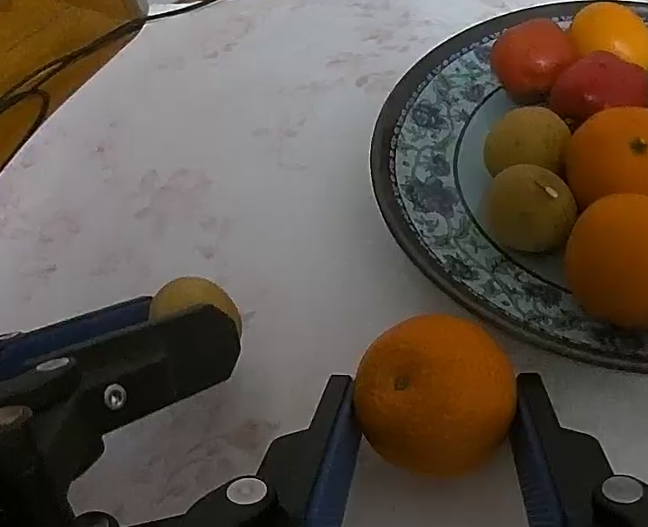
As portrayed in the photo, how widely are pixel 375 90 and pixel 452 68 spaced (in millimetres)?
39

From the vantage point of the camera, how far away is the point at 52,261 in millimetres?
223

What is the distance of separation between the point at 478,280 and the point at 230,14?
0.294 metres

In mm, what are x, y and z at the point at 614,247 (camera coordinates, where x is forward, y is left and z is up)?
(104, -63, 3)

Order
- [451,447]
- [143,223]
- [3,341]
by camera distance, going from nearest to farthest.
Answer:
[451,447] → [3,341] → [143,223]

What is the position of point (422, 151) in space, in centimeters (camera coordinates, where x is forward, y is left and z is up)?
(17.5, -3.2, 3.7)

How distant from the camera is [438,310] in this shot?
146 millimetres

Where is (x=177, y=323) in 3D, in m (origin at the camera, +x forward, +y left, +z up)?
(0.116, 0.033, -0.013)

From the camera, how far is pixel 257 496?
79mm

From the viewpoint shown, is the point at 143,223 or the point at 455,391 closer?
the point at 455,391

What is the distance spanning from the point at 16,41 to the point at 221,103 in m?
0.294

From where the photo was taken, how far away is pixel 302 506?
78 mm

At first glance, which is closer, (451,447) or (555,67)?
(451,447)

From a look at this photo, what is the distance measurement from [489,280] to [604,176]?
0.133 ft

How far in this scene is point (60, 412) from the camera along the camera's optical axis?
0.078m

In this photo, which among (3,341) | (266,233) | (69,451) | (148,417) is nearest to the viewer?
(69,451)

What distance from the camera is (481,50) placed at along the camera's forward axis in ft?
0.647

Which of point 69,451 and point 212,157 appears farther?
point 212,157

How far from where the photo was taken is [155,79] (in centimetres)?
30.6

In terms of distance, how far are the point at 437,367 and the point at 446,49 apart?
14.4 cm

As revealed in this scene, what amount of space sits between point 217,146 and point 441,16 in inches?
5.38

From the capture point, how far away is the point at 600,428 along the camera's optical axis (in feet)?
0.367

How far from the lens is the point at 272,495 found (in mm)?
79
